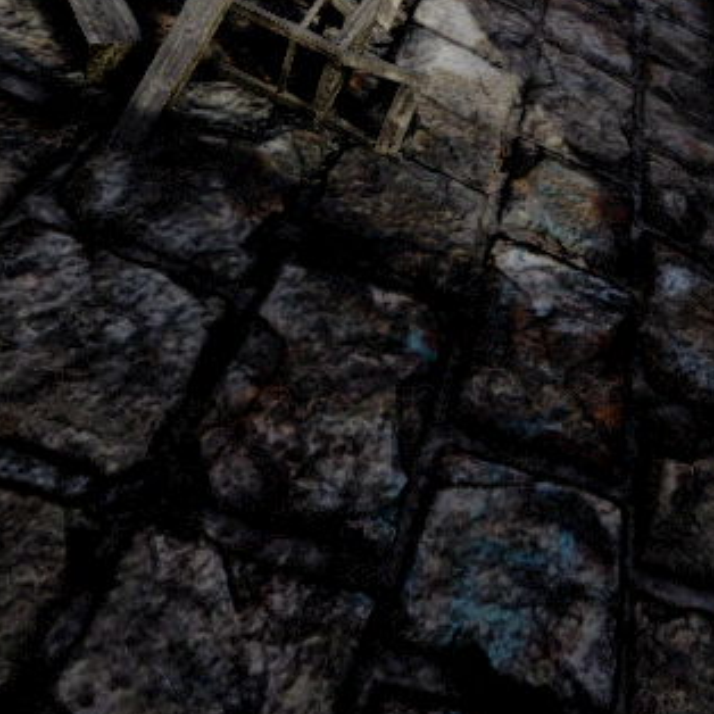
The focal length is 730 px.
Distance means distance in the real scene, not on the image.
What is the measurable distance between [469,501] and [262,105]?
91.8 inches

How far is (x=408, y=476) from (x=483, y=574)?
0.47m

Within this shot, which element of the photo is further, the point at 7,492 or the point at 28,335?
the point at 28,335

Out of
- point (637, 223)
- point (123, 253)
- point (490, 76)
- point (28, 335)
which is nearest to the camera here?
point (28, 335)

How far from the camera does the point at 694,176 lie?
15.7 ft

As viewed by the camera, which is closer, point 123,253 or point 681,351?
point 123,253

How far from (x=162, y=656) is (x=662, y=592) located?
75.7 inches

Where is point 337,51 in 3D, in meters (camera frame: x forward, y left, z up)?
(3.52, 0.09, 1.52)

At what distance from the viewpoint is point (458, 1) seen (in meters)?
5.10

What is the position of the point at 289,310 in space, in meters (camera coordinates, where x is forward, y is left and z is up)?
(3.28, 0.27, 0.22)

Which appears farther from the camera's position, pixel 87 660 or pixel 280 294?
pixel 280 294

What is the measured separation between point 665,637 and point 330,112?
3.01 m

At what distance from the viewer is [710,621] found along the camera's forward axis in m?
3.02

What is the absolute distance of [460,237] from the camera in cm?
379

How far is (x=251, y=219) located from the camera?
348 centimetres

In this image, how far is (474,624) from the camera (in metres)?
2.79

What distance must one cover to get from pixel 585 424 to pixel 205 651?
1.83 metres

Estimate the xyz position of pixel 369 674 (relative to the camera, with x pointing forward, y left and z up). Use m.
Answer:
(2.64, -0.07, -1.04)

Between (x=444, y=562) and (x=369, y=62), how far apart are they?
238cm

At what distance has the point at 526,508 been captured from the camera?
307 centimetres

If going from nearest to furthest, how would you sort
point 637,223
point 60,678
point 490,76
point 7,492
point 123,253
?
point 60,678
point 7,492
point 123,253
point 637,223
point 490,76

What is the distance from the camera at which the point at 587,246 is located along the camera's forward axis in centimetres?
404

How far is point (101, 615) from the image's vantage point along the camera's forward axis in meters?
2.56
